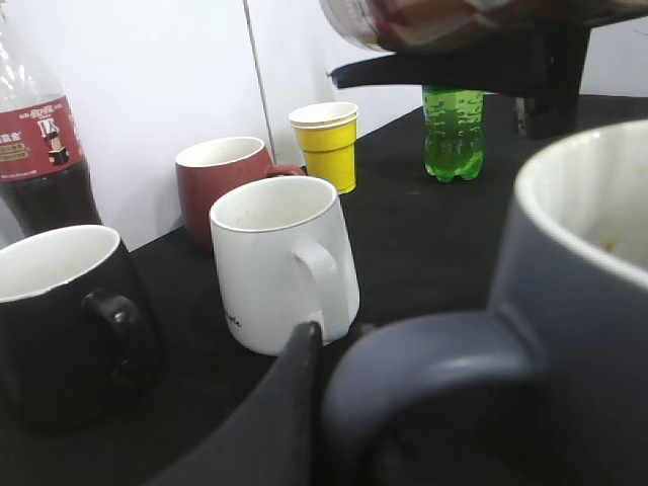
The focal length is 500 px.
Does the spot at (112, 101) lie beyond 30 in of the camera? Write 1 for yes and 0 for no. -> 0
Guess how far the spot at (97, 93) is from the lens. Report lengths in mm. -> 429
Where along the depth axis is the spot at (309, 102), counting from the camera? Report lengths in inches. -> 25.0
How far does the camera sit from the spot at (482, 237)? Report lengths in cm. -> 39.7
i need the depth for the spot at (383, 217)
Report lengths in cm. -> 45.5
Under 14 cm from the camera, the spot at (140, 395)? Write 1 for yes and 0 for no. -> 0
